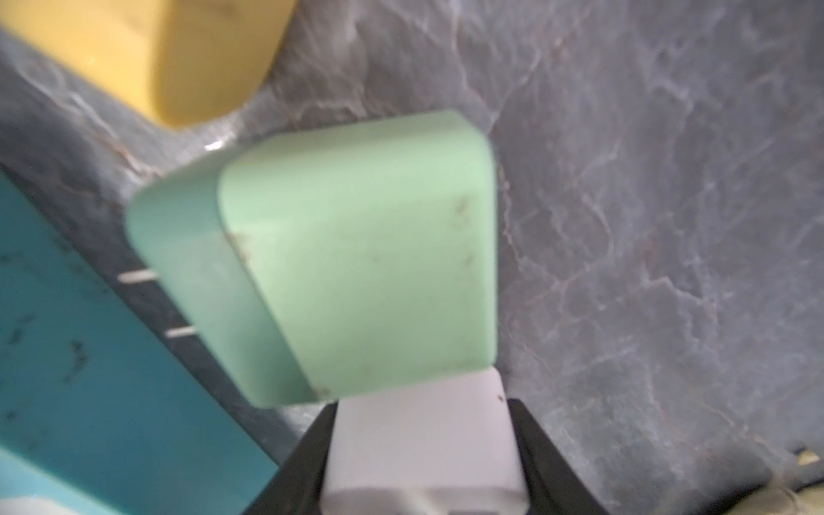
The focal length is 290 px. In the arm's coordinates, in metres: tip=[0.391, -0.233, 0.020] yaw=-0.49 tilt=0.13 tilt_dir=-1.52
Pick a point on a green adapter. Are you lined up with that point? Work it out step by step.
Green adapter: pixel (356, 267)
Spot straight below the gripper: (413, 401)
Error right in the image ≈ -0.008 m
Error up in the image ≈ 0.073 m
Image right, in the arm's axes = (cos(yaw), sin(yaw)) = (cos(-0.49), sin(-0.49)) = (0.882, -0.471)
Image up, in the arm's axes = (-sin(yaw), cos(yaw)) = (0.471, 0.882)
Move = error right · image right + error up · image up = -0.008 · (0.882, -0.471) + 0.073 · (0.471, 0.882) = (0.027, 0.068) m
New position = tip + move = (0.391, -0.233) + (0.027, 0.068) = (0.418, -0.165) m
Distance to move = √(0.027² + 0.068²) = 0.073 m
Lined up (within 0.02 m)? 0.073 ≥ 0.02, so no
